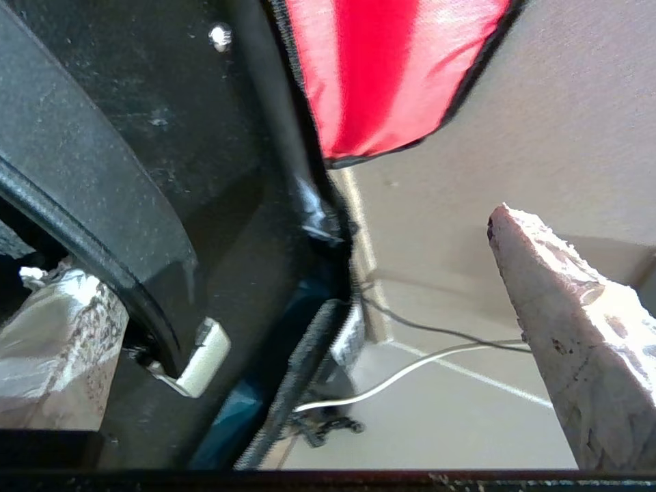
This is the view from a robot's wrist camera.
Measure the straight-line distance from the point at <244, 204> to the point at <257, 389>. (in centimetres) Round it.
~9cm.
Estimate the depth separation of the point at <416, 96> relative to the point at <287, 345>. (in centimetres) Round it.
~6cm.
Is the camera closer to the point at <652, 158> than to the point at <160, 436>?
No.
